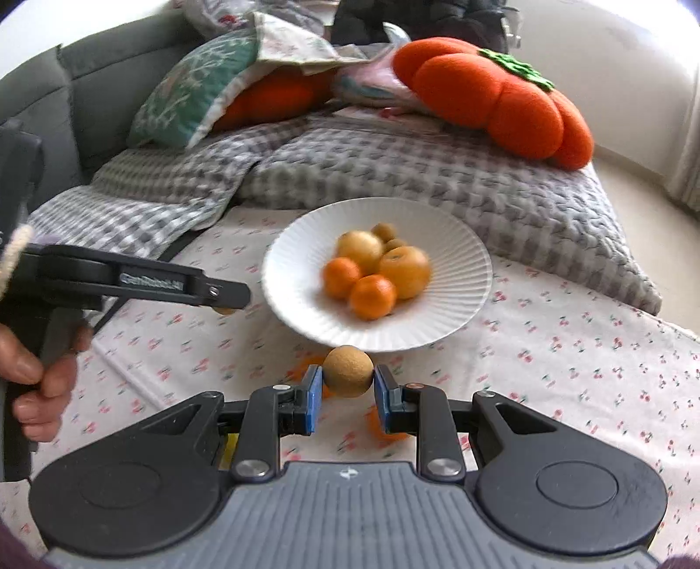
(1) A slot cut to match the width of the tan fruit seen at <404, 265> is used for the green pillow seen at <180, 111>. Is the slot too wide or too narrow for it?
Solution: Too narrow
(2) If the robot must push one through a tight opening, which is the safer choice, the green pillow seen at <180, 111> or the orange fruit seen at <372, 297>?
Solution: The orange fruit
